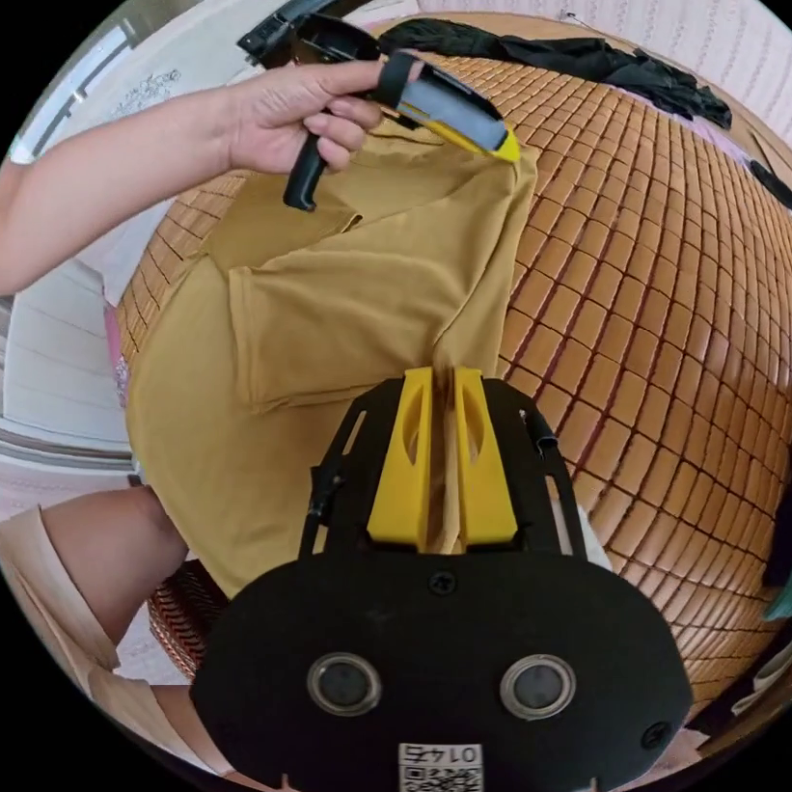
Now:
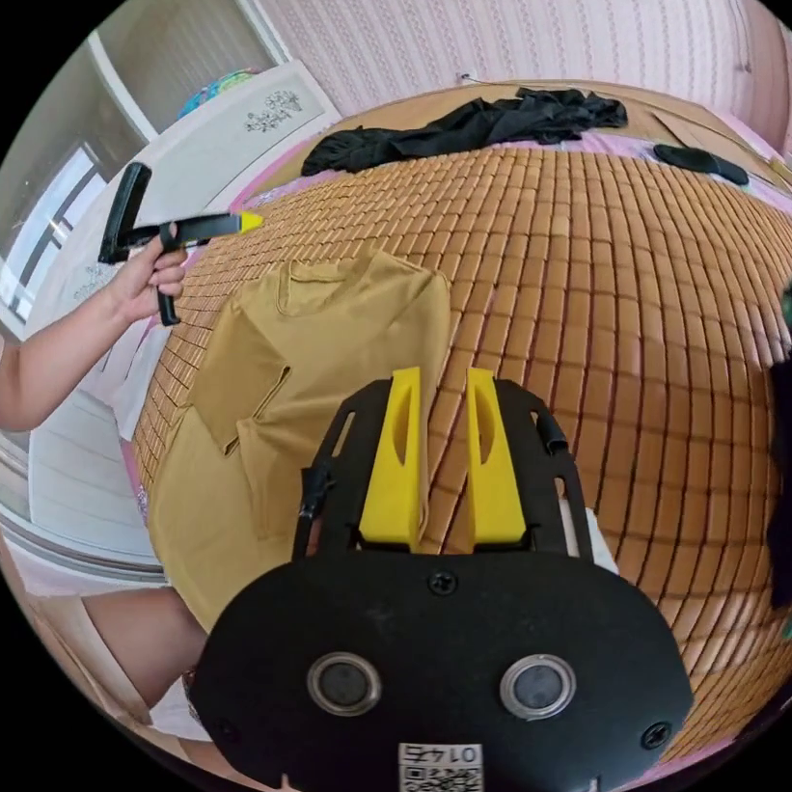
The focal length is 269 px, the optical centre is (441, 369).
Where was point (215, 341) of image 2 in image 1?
[247, 190]
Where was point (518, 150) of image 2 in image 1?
[635, 100]
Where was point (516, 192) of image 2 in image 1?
[636, 135]
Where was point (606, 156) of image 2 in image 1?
[712, 146]
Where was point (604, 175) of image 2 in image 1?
[711, 161]
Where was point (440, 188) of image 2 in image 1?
[555, 98]
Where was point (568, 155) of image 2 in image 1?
[681, 128]
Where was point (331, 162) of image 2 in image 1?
[416, 42]
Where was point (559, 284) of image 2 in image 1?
[676, 232]
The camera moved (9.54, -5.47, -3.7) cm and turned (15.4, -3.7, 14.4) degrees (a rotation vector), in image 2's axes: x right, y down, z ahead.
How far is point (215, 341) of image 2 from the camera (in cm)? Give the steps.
Match in image 1: (247, 190)
Lens distortion: too large to triangulate
Estimated depth ≈ 37.5 cm
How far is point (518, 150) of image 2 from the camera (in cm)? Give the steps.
Match in image 1: (635, 100)
Lens distortion: too large to triangulate
Estimated depth ≈ 39.2 cm
